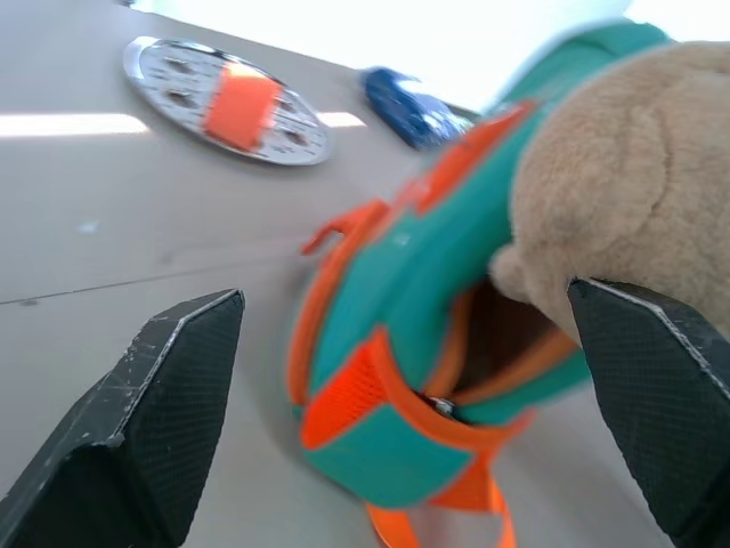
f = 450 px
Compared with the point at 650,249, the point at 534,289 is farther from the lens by 23 mm.
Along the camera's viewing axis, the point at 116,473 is 58 mm out.
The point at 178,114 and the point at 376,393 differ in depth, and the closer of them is the point at 376,393.
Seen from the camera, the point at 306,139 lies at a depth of 549 mm.
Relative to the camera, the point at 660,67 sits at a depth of 102 mm.
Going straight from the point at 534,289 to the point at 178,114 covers 438 mm.
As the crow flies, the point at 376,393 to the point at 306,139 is 423 mm.
